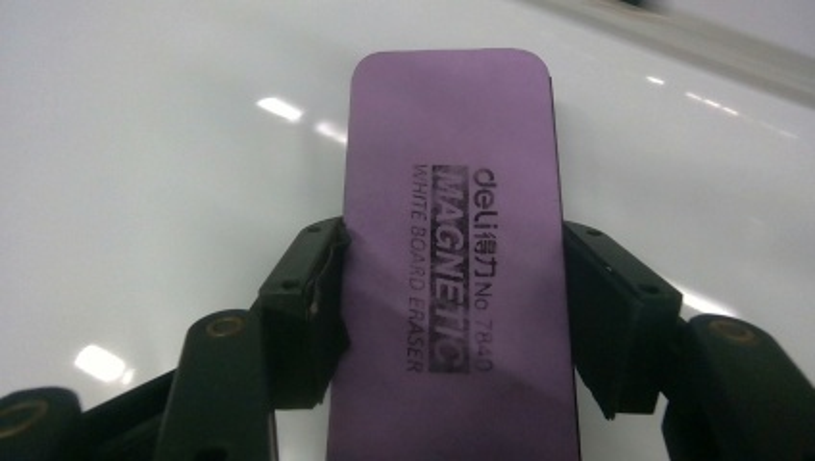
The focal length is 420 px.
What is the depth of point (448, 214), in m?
0.085
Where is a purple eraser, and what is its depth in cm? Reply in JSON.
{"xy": [454, 387], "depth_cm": 7.8}
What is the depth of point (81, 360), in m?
0.116
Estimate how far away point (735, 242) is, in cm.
12.3
